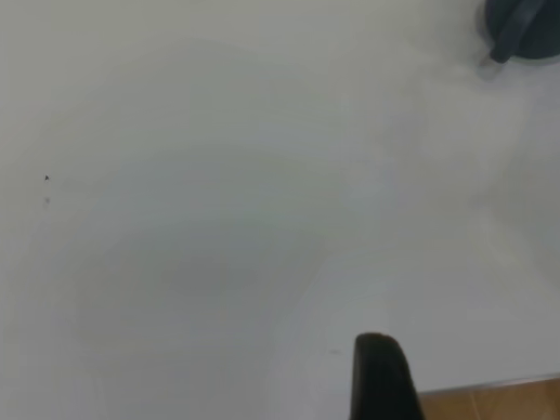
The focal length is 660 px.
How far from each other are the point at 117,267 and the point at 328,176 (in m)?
0.183

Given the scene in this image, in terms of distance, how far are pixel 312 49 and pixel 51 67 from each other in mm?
231

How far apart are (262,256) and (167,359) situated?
106mm

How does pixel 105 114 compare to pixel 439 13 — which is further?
pixel 439 13

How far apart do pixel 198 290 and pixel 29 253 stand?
133mm

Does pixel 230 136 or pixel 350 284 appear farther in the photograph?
pixel 230 136

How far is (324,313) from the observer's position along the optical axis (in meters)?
0.488

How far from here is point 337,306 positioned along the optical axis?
49.1 centimetres

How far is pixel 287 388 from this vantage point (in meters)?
0.462

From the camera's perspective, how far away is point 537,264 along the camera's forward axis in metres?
0.511

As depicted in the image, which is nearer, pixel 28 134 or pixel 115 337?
pixel 115 337

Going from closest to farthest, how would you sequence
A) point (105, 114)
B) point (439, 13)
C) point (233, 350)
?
point (233, 350)
point (105, 114)
point (439, 13)

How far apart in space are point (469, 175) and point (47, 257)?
340 mm

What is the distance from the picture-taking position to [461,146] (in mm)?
560

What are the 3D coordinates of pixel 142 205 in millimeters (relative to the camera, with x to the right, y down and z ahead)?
(-109, -4, 526)

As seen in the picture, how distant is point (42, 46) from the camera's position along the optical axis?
597 millimetres

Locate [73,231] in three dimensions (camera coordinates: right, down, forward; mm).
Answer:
(-161, 16, 513)

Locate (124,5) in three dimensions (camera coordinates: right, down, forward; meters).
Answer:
(-0.144, -0.189, 0.622)

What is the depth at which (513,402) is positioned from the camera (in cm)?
150.3

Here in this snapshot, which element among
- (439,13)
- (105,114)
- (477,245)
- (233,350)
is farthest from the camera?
(439,13)

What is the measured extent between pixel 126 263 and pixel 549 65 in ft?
1.332

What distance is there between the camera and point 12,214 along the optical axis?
1.700 feet

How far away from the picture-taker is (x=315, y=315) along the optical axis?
48.7 cm
